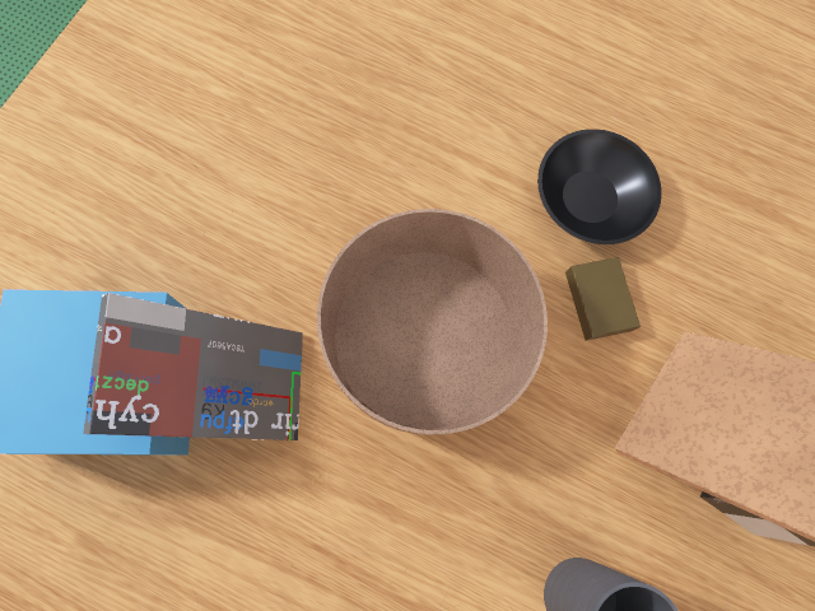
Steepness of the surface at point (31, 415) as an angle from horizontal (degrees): 0
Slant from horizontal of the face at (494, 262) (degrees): 85
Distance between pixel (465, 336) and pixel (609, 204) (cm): 17
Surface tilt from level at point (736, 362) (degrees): 49
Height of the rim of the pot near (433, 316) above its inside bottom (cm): 7
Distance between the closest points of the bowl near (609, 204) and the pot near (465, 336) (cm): 6
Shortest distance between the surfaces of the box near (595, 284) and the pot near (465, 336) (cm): 5
